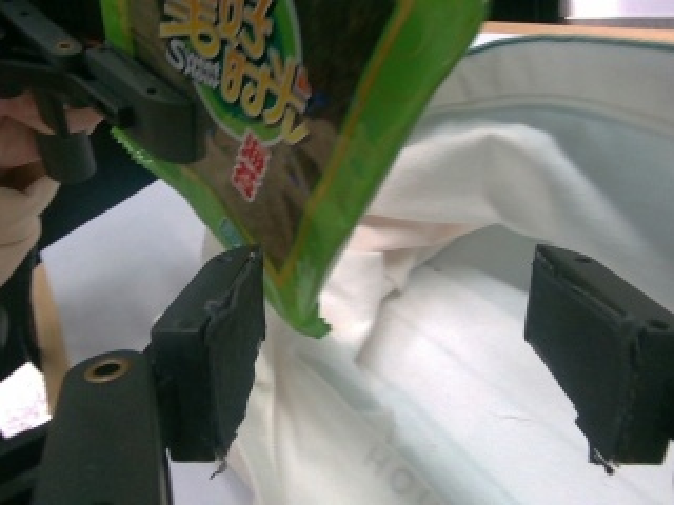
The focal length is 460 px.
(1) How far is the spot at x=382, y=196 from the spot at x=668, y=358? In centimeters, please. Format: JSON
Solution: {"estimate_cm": 17.6}
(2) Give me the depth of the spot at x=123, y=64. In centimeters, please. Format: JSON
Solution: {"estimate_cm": 14.0}
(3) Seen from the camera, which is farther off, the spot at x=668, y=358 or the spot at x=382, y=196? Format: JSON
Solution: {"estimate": "spot at x=382, y=196"}
